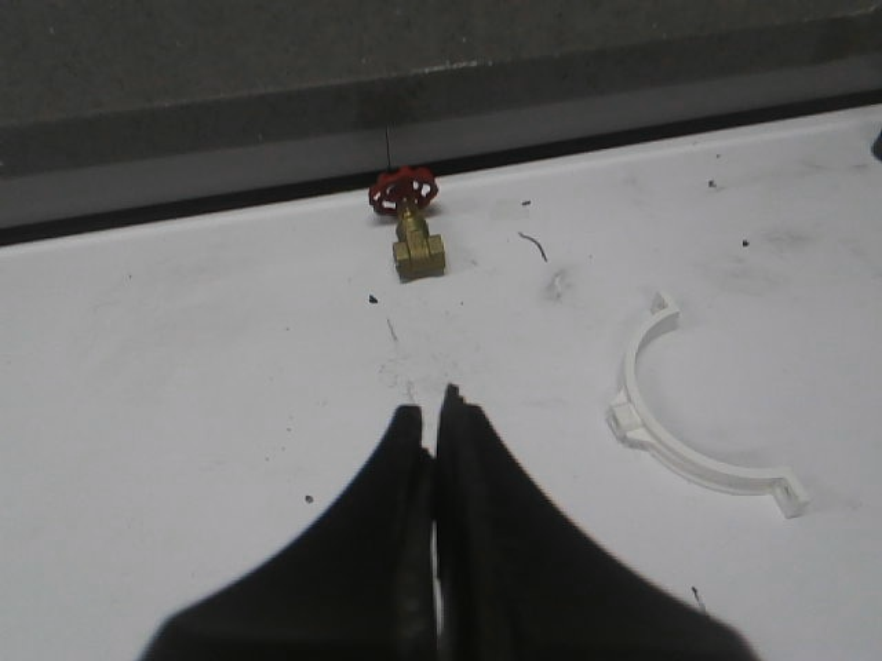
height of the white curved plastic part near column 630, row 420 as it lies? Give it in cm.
2.1 cm.
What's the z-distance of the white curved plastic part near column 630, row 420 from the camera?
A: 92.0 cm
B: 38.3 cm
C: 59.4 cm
B
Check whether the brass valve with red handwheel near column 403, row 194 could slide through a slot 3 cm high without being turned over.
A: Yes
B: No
B
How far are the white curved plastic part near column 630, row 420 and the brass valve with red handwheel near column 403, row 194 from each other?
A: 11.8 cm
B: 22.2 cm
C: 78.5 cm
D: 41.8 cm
B
